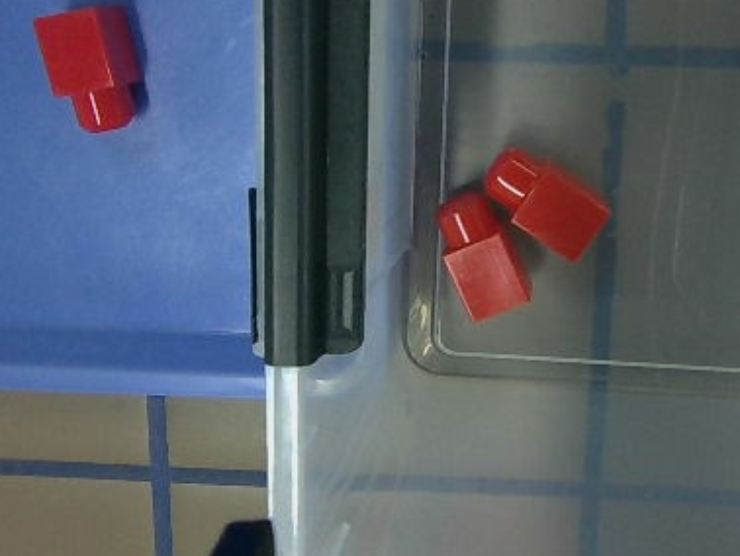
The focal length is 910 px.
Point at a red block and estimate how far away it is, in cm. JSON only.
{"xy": [87, 44], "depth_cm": 41.8}
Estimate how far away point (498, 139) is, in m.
0.447
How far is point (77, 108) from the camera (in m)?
0.430
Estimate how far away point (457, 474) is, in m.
0.489
